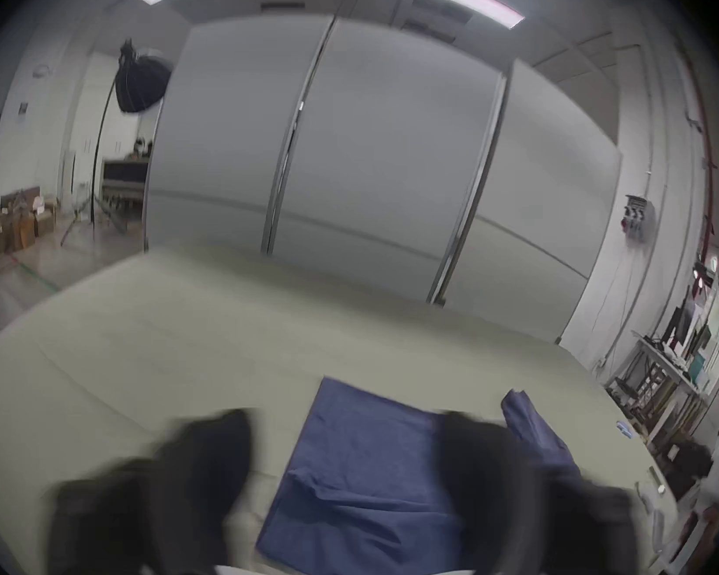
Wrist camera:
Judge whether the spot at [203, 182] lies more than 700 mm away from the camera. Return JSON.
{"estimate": true}
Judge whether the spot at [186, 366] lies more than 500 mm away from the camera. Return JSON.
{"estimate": false}
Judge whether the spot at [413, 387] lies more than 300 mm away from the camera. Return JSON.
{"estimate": true}
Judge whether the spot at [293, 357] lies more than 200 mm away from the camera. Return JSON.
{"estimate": true}
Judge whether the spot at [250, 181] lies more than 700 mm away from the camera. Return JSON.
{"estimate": true}
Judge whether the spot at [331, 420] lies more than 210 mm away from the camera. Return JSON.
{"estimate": true}
